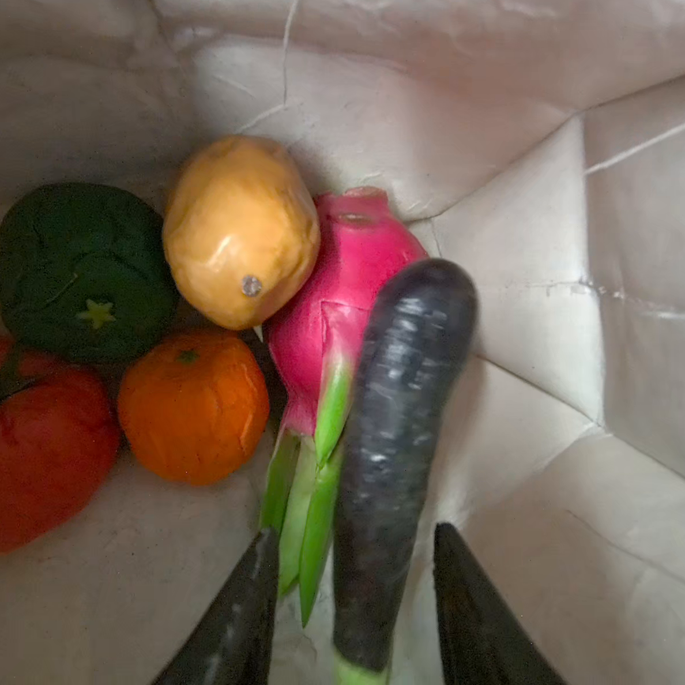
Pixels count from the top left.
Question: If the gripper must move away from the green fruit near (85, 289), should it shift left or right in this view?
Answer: Right

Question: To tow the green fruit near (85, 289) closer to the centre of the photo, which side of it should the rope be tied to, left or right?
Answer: Right

